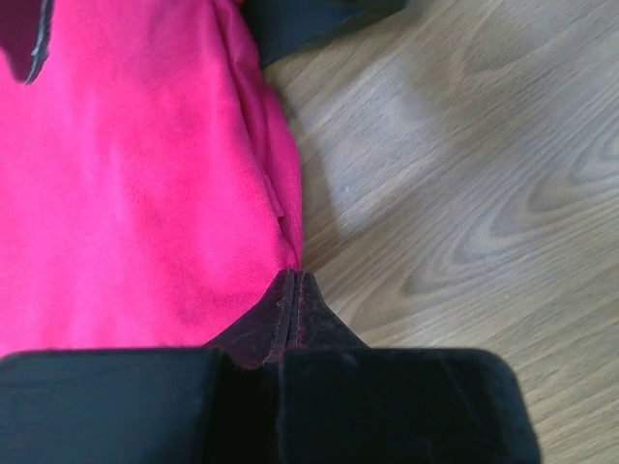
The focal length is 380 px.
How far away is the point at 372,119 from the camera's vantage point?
0.18 meters

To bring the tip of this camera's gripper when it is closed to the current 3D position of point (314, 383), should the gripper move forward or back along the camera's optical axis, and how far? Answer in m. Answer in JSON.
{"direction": "back", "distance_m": 0.117}

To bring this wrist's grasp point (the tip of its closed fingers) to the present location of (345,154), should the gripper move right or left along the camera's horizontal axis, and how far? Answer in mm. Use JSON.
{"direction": "right", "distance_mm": 22}

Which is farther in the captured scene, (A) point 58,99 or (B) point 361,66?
(A) point 58,99

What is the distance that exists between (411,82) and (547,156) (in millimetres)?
69

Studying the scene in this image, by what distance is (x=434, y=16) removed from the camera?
0.17 m

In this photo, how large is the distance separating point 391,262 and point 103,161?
15.6cm

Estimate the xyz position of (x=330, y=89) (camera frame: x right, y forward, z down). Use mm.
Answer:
(9, 179, -70)

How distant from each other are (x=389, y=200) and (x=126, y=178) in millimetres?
131

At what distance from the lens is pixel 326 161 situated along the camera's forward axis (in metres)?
0.18

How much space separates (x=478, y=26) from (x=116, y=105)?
17.3 cm

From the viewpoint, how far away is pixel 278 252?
0.18m

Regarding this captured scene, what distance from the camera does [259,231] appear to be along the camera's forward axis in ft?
0.58

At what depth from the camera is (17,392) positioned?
3.2cm

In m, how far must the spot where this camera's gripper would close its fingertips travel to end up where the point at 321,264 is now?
0.05

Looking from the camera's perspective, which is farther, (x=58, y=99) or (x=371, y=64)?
(x=58, y=99)

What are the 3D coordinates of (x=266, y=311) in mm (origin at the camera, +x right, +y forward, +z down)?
(-12, 101, 20)

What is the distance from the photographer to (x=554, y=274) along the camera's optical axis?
0.17 meters

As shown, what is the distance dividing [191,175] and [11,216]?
121 mm

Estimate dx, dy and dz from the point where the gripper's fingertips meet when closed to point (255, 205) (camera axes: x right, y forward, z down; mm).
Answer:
(-20, 27, -31)

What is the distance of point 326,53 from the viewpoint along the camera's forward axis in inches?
6.95

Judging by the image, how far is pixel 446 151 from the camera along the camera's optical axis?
6.86 inches

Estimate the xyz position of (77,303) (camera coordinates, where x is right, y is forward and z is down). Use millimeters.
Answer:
(-136, 217, 38)

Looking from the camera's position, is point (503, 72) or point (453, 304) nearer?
point (503, 72)

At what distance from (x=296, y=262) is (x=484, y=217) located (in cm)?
9.1
